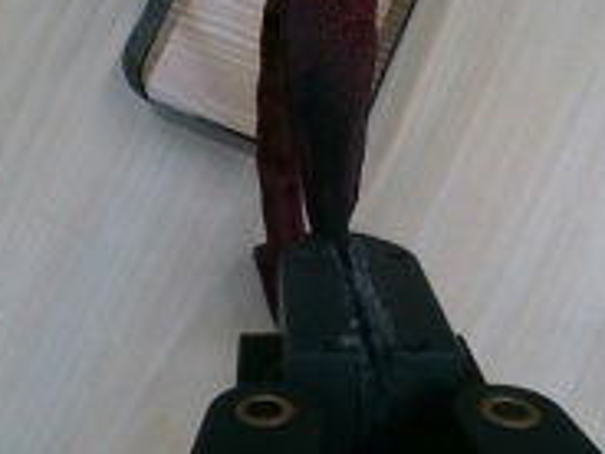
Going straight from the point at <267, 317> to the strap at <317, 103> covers 181 mm.
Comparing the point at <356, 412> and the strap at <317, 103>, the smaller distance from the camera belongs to the point at <356, 412>.
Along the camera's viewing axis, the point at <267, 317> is 294 mm out.
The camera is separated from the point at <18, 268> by 299 mm.
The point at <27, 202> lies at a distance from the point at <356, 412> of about 255 mm.
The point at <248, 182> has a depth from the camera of 301 mm.
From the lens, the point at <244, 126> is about 295 mm away.
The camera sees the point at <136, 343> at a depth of 294 mm.
